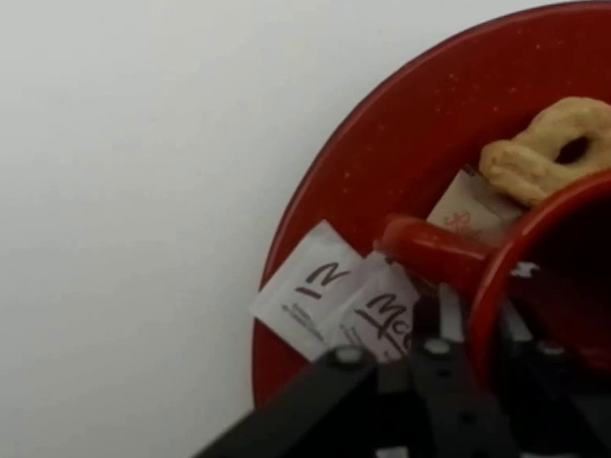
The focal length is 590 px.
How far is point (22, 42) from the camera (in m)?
0.225
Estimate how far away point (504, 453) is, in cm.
9.0
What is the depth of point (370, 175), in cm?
20.7
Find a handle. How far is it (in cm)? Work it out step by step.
Position in the image: (434, 249)
Opposite edges: (421, 277), (440, 228)
Size in pixels = √((440 − 421)² + (277 − 228)²) = 53 px
True size ≈ 1.6 cm
Distance = focal length × true size / size in pixels = 590 × 1.6 / 53 = 17.8 cm
